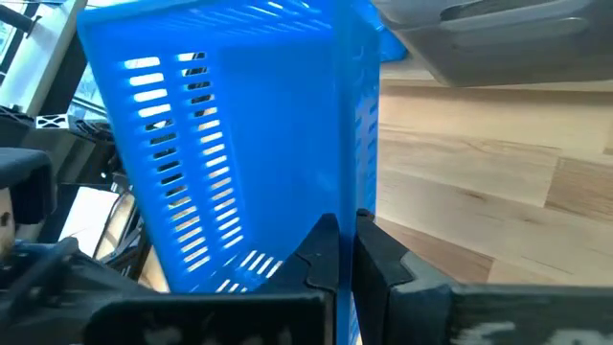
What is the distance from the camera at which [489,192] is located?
0.780 feet

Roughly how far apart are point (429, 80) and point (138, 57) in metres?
0.244

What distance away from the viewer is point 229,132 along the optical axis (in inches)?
7.29

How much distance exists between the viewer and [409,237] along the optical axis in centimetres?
26.4

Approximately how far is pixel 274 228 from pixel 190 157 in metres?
0.065

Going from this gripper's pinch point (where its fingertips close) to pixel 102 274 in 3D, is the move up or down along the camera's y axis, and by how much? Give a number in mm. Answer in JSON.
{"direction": "down", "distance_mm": 40}

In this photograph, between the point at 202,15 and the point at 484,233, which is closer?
the point at 202,15

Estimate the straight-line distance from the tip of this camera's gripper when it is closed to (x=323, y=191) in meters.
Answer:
0.062

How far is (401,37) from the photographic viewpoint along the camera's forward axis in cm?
18.3

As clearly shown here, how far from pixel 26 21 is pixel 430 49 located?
143.2 cm

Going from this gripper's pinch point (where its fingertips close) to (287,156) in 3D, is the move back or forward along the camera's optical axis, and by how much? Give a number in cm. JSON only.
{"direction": "forward", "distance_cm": 6.7}

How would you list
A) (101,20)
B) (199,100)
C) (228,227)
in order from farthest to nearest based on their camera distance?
(228,227) → (199,100) → (101,20)

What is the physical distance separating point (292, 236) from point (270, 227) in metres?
0.016

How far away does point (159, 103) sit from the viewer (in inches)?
6.14

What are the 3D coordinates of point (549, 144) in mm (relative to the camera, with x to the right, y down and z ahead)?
(172, -22, 224)

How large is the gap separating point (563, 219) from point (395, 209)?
11.9cm

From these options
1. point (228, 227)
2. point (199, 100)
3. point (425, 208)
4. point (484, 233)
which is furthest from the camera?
point (425, 208)

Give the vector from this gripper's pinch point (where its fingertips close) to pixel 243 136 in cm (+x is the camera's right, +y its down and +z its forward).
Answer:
(-5.1, -4.1, 7.5)

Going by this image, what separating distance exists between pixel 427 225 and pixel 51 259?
0.250 m

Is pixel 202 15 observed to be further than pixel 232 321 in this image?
Yes

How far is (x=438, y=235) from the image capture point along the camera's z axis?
9.89 inches

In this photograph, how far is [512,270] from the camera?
21.6cm

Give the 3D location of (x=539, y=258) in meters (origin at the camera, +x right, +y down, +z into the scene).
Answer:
(0.154, 0.057, 0.209)

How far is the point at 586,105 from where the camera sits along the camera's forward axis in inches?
8.56

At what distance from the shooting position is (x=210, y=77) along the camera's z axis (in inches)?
6.71

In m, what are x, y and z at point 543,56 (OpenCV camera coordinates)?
(0.126, -0.064, 0.168)

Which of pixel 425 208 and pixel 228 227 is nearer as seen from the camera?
pixel 228 227
